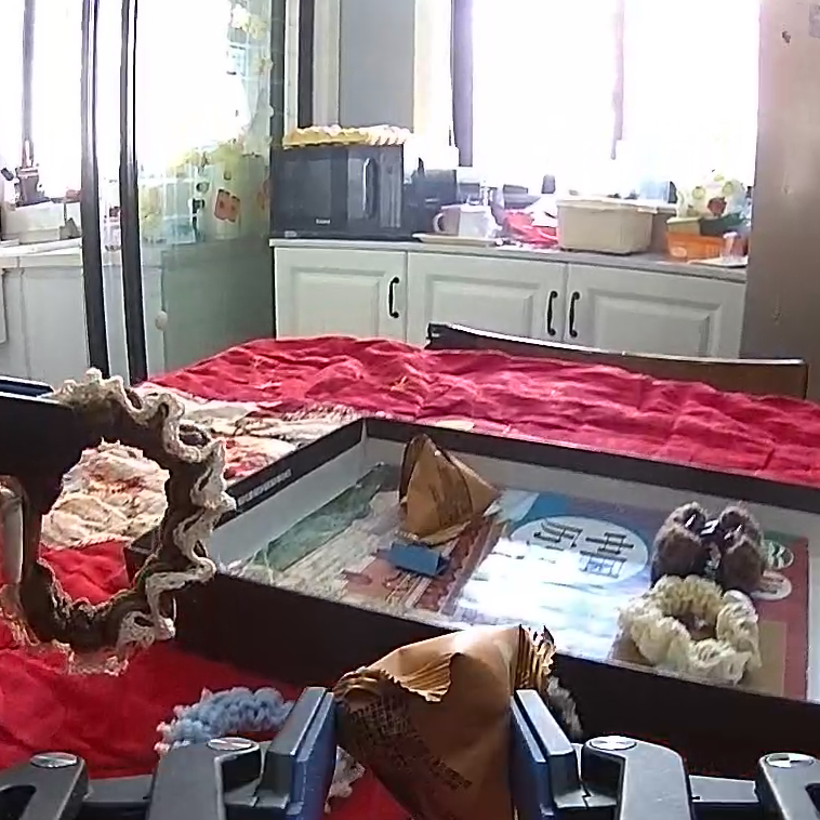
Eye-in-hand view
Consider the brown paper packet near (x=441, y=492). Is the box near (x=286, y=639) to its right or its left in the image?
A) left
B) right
A
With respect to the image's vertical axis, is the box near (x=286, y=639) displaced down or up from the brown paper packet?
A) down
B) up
A
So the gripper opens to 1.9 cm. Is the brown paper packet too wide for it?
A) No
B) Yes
B
